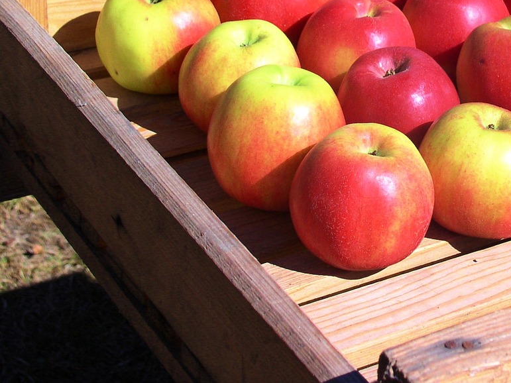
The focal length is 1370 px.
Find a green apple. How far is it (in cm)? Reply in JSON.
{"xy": [269, 132], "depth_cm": 76.3}
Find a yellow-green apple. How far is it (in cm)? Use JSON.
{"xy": [362, 198], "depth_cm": 71.2}
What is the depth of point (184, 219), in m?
0.665
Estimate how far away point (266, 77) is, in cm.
78.5
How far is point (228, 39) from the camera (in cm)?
83.9
